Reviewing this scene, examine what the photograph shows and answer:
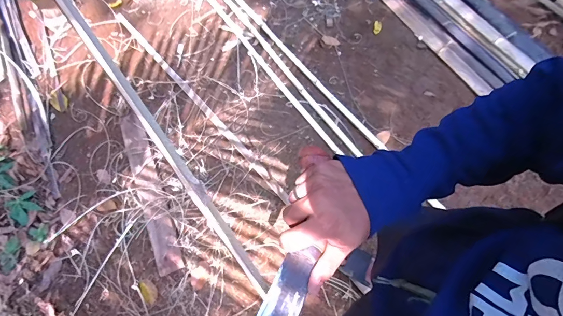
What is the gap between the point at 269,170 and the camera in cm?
150.2

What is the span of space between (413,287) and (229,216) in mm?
1078

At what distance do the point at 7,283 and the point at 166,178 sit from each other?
0.820 m

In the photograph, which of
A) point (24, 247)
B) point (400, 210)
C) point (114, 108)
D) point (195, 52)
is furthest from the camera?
point (195, 52)

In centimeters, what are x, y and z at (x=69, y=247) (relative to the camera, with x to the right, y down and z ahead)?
(-90.6, 38.4, 142.0)

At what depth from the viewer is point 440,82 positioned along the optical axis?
1.716 m

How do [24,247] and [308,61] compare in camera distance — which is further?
[308,61]

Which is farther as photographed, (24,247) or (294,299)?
(24,247)

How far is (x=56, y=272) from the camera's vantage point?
1.379 metres

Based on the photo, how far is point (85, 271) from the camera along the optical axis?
1.390 metres

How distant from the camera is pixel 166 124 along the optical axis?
5.176 ft

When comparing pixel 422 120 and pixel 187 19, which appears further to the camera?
pixel 187 19

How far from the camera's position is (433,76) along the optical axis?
1734 millimetres

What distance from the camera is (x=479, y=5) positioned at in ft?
6.262

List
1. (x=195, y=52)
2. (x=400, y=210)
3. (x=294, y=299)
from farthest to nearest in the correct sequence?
(x=195, y=52) → (x=400, y=210) → (x=294, y=299)

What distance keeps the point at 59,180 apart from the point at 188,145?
0.616 metres

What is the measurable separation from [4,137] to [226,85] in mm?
1111

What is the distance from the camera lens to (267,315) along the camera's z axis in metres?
0.312

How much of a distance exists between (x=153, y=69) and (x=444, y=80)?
4.991 feet

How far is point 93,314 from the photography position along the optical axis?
1.290 metres

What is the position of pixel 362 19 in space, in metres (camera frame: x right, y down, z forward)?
(0.477, -0.821, 1.971)

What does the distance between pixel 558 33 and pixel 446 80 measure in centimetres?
83.2

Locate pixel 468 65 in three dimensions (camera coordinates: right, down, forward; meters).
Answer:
(0.986, -0.488, 1.755)
